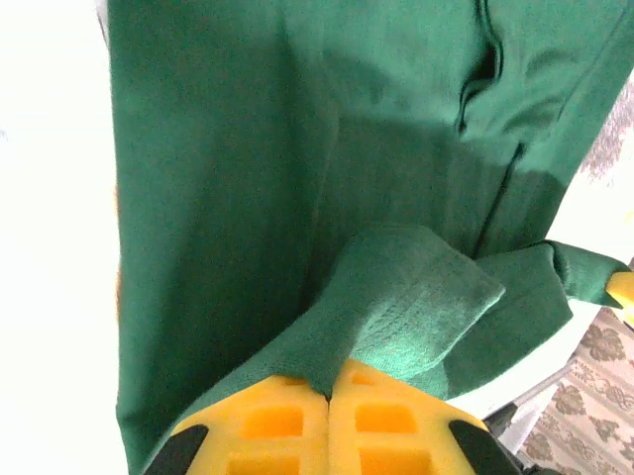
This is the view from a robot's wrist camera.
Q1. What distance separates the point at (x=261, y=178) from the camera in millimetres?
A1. Around 154 millimetres.

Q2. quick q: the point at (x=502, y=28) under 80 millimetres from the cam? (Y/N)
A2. N.

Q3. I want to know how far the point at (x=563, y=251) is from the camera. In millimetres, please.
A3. Close to 254 millimetres.

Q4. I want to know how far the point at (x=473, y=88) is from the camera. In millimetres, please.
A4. It's roughly 186 millimetres from the lens.

